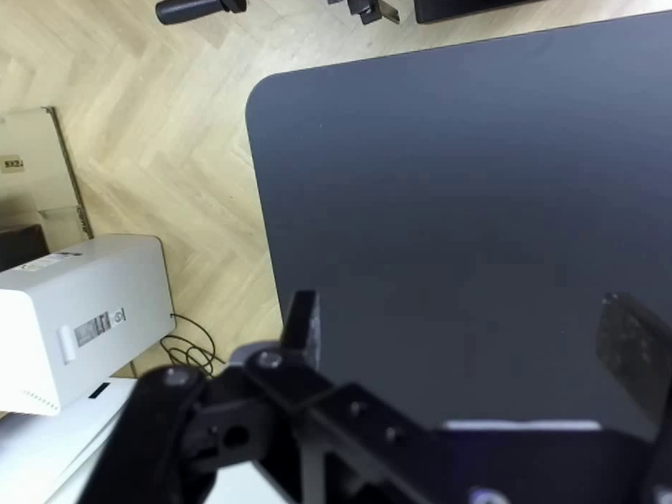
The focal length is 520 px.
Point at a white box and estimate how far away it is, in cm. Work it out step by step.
Pixel: (68, 318)
Opposite edges: (49, 254), (98, 387)
Span in the image = √((98 - 49)² + (387 - 254)²) = 142 px
Real span ≈ 38.6 cm
Distance = focal length · real span / span in the image = 520 · 38.6 / 142 = 141.4 cm
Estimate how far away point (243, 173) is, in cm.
151.8
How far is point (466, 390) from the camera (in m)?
0.71
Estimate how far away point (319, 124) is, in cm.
66.1
